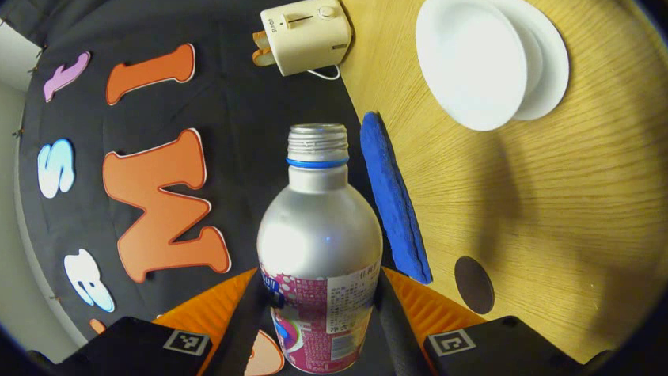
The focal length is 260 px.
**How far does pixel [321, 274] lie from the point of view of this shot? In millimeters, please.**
around 97 mm

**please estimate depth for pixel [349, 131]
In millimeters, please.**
around 580 mm

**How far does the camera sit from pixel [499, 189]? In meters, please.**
around 0.183 m

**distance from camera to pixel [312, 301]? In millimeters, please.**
around 101 mm

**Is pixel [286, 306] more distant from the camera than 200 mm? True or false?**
false

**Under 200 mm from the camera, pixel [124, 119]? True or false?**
false

